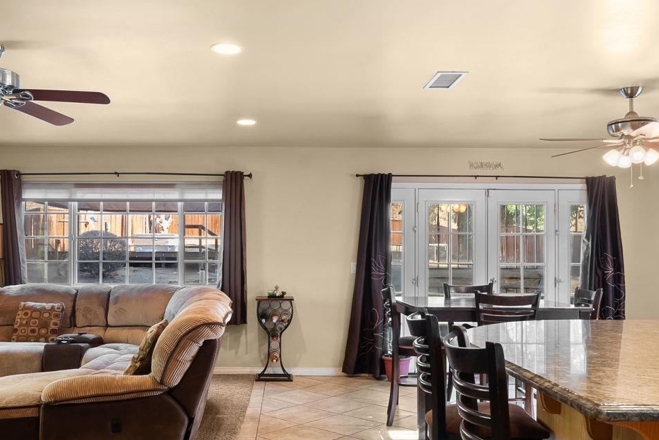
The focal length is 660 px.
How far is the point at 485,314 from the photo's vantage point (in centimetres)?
450

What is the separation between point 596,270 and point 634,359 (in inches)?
200

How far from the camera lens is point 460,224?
7030mm

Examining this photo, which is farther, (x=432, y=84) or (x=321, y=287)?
(x=321, y=287)

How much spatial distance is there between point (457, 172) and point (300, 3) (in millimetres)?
4200

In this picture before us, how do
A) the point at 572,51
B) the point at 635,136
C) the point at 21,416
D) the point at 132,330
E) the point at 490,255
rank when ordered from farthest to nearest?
1. the point at 490,255
2. the point at 132,330
3. the point at 635,136
4. the point at 572,51
5. the point at 21,416

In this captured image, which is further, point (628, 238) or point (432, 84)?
point (628, 238)

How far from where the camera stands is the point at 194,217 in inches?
268

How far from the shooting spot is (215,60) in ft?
12.7

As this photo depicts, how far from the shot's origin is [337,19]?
3.27 metres

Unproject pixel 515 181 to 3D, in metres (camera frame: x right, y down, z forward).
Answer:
(1.91, -0.38, 7.01)

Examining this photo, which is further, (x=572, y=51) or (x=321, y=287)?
(x=321, y=287)

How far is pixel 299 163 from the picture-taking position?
6812 millimetres

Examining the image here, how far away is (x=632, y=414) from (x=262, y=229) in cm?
551

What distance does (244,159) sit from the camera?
6.75m

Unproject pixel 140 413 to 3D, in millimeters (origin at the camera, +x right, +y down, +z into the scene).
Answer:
(-960, 981, 3228)

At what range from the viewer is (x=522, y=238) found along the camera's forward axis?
23.1 feet

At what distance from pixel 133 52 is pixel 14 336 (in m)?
3.25

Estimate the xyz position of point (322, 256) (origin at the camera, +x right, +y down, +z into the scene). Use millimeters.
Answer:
(-94, 393, 6791)

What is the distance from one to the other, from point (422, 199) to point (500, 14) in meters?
3.83

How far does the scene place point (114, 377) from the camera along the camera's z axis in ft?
10.8

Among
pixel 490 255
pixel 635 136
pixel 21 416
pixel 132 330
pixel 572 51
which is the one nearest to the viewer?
pixel 21 416

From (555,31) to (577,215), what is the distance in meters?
4.01
